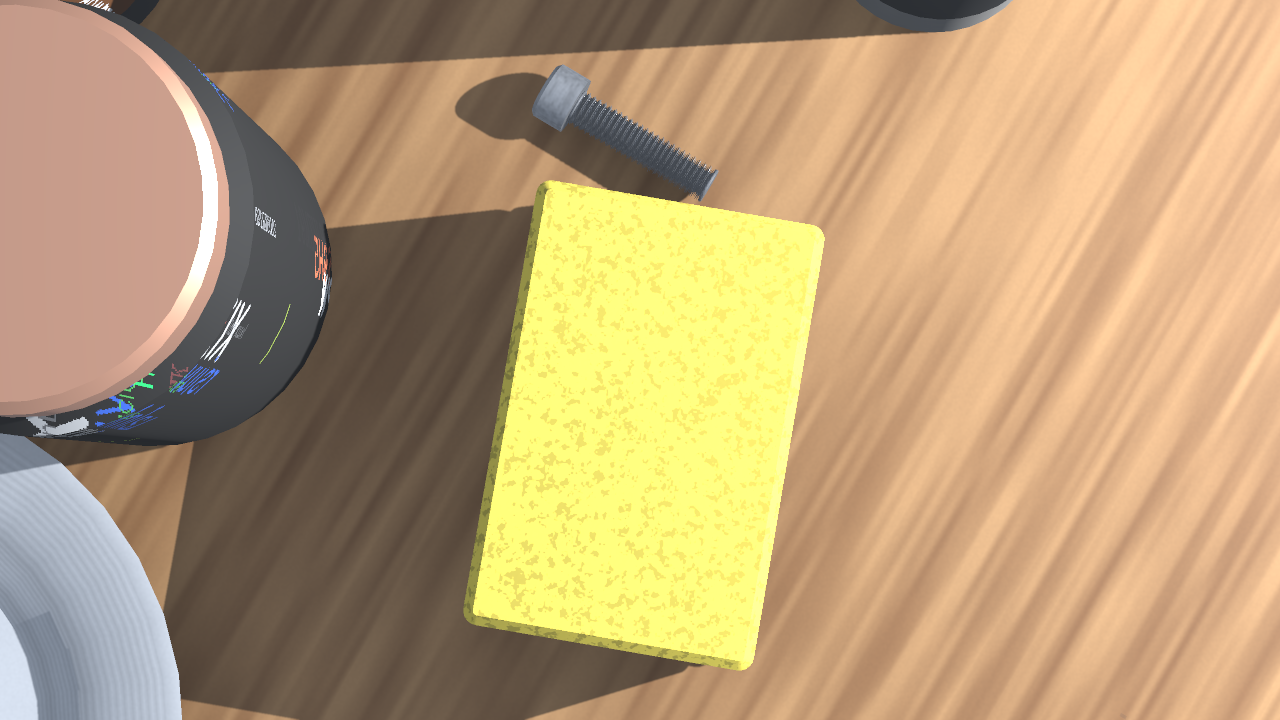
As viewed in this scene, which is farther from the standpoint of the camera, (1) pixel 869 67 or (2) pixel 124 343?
(1) pixel 869 67

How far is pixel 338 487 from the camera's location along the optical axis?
516 mm

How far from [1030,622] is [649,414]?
99mm

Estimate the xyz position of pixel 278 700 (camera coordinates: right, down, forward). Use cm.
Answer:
(-7.6, 7.1, 51.4)

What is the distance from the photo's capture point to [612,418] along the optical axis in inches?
18.78

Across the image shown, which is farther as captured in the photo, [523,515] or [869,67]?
[869,67]

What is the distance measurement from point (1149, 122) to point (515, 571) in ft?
0.546

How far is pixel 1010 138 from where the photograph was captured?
520 mm

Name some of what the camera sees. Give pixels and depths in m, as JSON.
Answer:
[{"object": "sponge", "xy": [644, 425], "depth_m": 0.477}]

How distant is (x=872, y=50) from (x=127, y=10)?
0.511ft

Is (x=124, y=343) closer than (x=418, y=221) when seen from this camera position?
Yes

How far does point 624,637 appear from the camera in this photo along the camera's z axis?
1.558 ft

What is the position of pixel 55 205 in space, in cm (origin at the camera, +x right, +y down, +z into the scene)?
(-9.2, -2.4, 38.9)

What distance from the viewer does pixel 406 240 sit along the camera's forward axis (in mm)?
519

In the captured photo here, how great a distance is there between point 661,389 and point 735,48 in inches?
3.37

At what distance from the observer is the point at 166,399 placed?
41.6 centimetres

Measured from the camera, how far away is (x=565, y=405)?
1.565 ft

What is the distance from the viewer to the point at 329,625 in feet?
1.690
